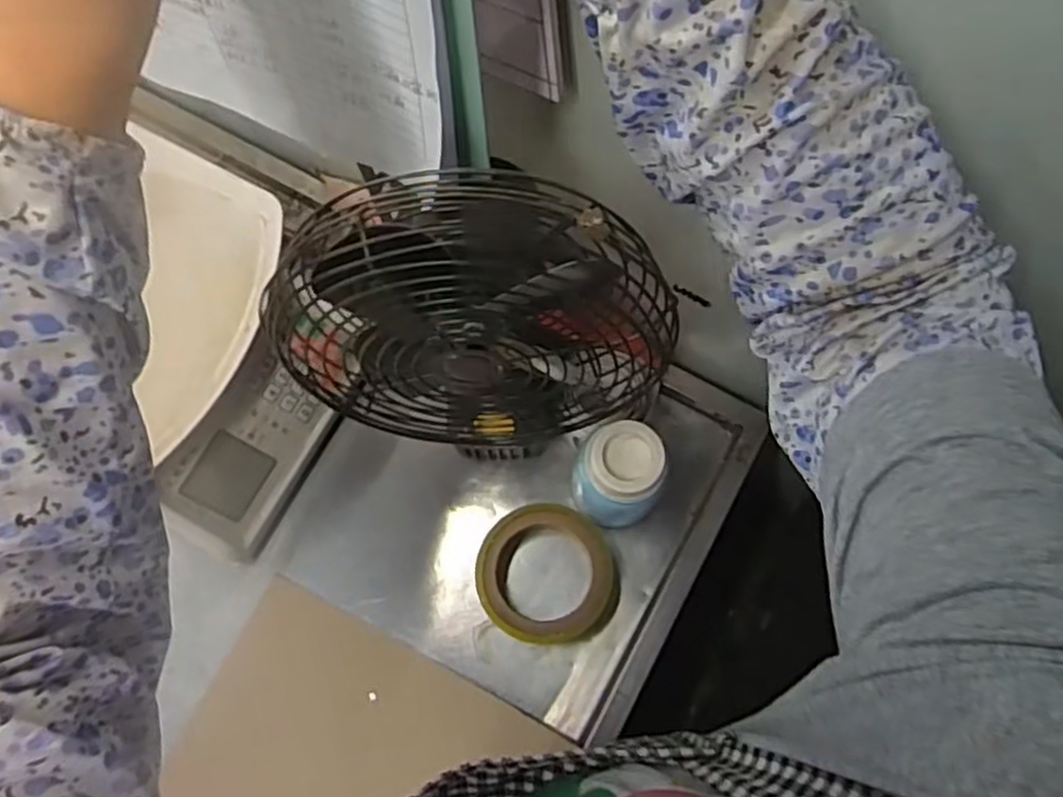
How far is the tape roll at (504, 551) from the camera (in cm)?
60.2
